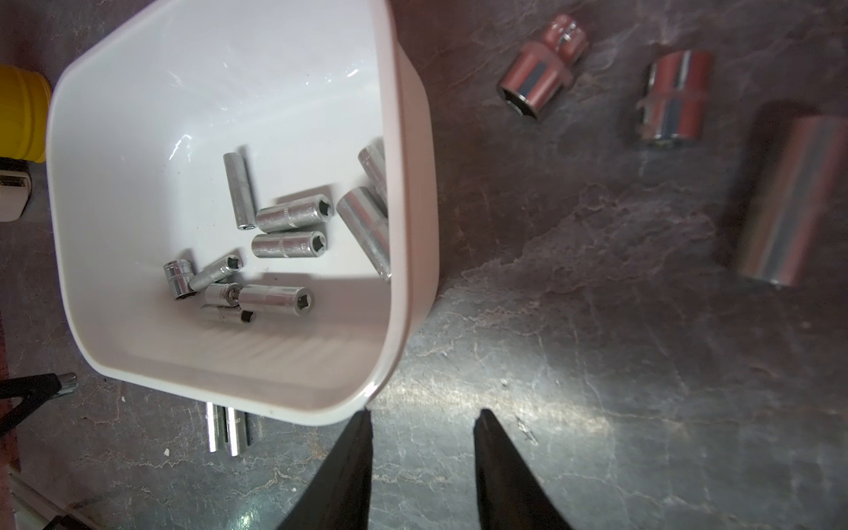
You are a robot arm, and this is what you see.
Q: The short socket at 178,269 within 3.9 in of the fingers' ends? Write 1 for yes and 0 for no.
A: 0
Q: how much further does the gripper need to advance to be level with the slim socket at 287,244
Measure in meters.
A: 0.103
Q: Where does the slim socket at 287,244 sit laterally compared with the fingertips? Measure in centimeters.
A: left by 8.1
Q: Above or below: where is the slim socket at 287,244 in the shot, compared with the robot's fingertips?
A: above
